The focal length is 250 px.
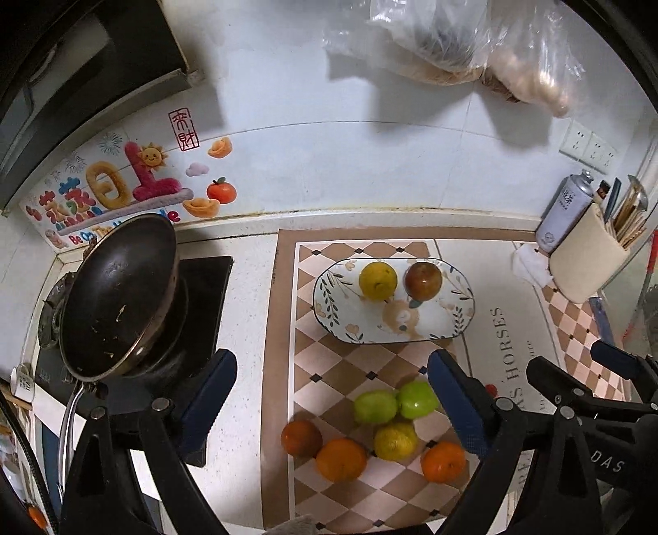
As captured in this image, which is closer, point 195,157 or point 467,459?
point 467,459

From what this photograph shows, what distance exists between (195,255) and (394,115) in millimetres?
489

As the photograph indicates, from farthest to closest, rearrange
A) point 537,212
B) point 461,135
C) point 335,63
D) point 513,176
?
1. point 537,212
2. point 513,176
3. point 461,135
4. point 335,63

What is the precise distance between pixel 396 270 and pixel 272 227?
0.271 m

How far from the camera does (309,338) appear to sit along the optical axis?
1.319 ft

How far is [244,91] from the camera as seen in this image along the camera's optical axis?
11.16 inches

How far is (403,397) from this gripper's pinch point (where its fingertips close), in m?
0.234

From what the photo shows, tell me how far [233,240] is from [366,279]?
31.7 cm

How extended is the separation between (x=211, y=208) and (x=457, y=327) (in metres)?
0.527

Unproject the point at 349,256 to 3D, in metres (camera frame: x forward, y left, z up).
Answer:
(0.491, -0.036, 0.045)

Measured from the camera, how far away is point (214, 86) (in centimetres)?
26.7

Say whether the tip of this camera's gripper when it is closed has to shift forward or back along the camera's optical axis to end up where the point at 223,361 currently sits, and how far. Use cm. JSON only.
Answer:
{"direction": "back", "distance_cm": 3.2}

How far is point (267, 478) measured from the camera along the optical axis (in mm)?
276

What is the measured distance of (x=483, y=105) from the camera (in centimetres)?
29.2

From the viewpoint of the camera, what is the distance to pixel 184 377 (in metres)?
0.356

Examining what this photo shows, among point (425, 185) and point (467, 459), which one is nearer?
point (467, 459)

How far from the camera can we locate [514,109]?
0.919 ft

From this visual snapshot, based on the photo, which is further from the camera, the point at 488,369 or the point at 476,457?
the point at 488,369

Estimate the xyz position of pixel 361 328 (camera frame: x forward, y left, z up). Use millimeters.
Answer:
(399, -49, -78)

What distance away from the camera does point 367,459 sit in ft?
0.958

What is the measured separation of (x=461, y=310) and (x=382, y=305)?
144mm

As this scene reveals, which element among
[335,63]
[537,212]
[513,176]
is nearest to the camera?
[335,63]

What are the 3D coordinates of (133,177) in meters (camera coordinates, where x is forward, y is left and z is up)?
(0.373, 0.407, 0.211)

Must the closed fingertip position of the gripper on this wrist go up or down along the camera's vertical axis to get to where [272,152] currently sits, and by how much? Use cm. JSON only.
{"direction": "up", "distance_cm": 25.1}

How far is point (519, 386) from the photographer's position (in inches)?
12.81

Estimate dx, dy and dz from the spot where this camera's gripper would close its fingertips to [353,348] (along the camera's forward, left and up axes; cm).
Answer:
(26.0, -3.7, -7.5)

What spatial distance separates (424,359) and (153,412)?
38.5 cm
